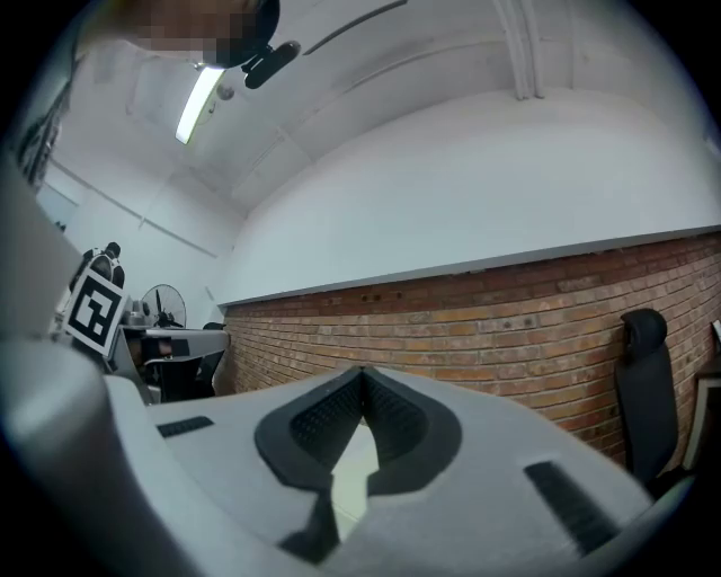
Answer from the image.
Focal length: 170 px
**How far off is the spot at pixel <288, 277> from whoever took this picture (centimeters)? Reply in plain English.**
The range from the camera to the spot at pixel <288, 277> is 110.9 cm.

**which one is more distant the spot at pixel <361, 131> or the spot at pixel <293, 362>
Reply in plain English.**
Of the spot at pixel <361, 131> and the spot at pixel <293, 362>, the one with the larger depth is the spot at pixel <361, 131>.

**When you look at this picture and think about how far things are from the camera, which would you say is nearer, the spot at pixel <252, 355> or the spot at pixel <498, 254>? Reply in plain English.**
Comparing how far the spot at pixel <252, 355> and the spot at pixel <498, 254> are from the camera, the nearer is the spot at pixel <498, 254>.

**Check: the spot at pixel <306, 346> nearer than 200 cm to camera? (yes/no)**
yes

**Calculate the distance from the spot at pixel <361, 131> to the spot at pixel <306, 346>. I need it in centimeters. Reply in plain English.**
The direct distance between the spot at pixel <361, 131> and the spot at pixel <306, 346> works out to 200.6 cm.

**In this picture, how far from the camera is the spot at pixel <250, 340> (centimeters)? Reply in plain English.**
The depth of the spot at pixel <250, 340> is 137.1 cm.

